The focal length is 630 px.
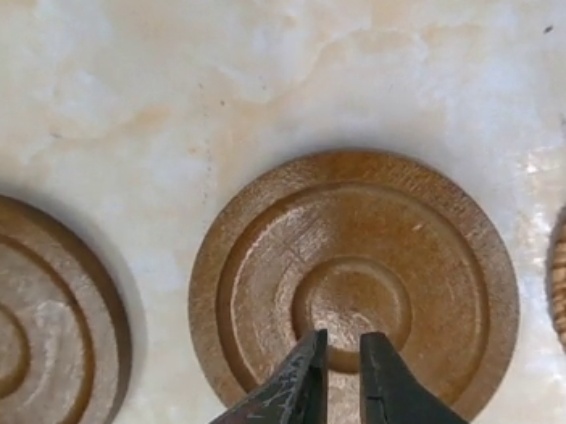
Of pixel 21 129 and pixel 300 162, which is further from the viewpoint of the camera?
pixel 21 129

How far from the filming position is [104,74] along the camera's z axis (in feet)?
0.715

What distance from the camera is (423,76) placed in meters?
0.202

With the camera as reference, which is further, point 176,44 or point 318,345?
point 176,44

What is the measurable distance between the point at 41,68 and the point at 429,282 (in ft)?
0.478

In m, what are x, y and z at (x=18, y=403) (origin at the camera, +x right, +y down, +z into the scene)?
(-0.093, 0.068, 0.230)

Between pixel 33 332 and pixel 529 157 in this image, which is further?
pixel 33 332

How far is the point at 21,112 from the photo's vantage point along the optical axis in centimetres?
22.4

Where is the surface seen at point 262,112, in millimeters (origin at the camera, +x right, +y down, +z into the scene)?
(-6, -32, 212)

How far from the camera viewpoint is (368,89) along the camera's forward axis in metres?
0.205

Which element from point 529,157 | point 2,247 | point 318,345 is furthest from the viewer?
point 2,247

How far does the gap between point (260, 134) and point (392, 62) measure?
0.049m

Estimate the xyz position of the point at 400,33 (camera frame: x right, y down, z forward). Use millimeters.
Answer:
(38, -57, 201)

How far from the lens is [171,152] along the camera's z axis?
0.218 m

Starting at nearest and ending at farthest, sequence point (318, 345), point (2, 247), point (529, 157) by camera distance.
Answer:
point (318, 345)
point (529, 157)
point (2, 247)

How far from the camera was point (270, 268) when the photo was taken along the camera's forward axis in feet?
0.688

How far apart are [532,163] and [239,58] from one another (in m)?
0.101

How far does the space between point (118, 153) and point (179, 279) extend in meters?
0.047

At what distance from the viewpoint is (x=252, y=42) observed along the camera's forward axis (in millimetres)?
209

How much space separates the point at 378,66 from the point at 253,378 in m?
0.112

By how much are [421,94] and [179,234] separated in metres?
0.094

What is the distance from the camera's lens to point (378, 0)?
201 millimetres

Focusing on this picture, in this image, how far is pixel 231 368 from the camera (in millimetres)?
217
